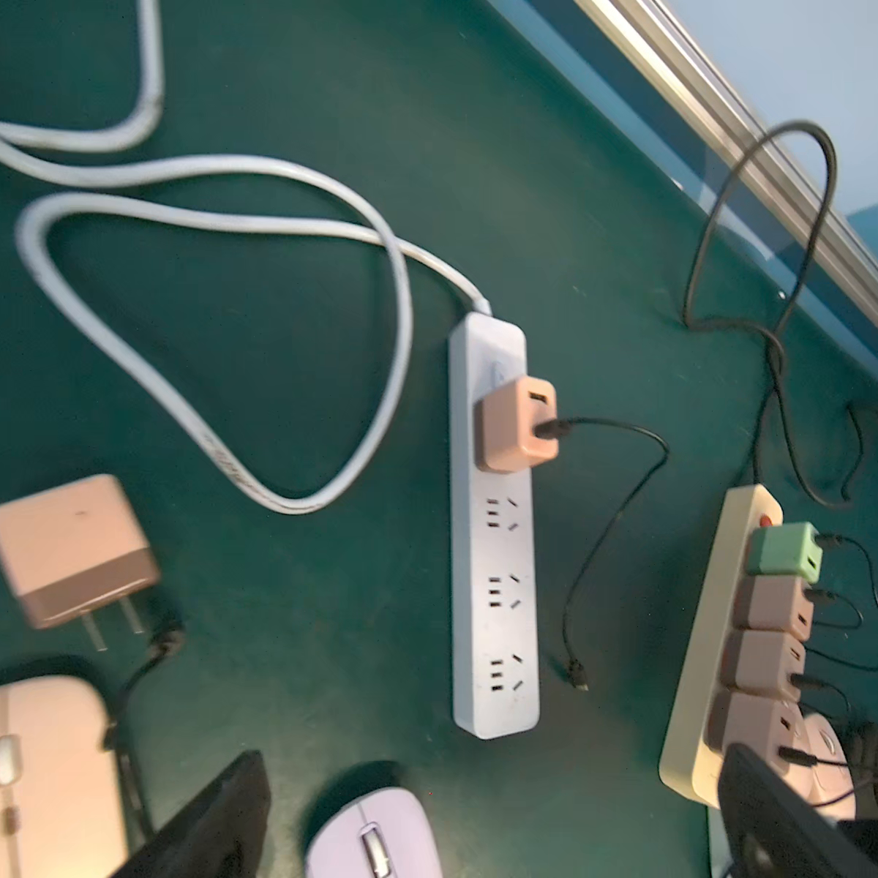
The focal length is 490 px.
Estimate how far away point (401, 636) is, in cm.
26.9
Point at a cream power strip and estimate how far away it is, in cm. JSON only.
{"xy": [704, 646], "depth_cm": 37.8}
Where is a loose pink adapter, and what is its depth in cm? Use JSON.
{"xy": [70, 549], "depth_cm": 18.3}
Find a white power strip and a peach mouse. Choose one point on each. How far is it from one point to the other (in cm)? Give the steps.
White power strip: at (492, 569), depth ≈ 27.4 cm
Peach mouse: at (4, 775), depth ≈ 16.6 cm
Gap in the image plane ≈ 17.2 cm
Depth gap = 27.4 - 16.6 = 10.8 cm
Total distance = √(gap in the image plane² + depth gap²) = √(17.2² + 10.8²) = 20.3 cm
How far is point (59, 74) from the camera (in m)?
0.225
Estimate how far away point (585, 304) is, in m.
0.387
